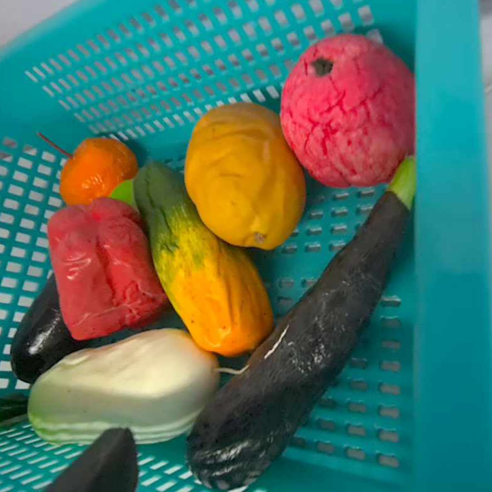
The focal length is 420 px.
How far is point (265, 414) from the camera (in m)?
0.177
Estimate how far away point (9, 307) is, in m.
0.302
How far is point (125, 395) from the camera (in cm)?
20.7
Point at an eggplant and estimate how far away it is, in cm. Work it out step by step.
Pixel: (255, 414)
Edge pixels: (201, 482), (406, 228)
Span in the image = √((406 − 201)² + (482 − 228)²) = 326 px
True span ≈ 13.3 cm
Distance = focal length × true span / span in the image = 420 × 13.3 / 326 = 17.1 cm
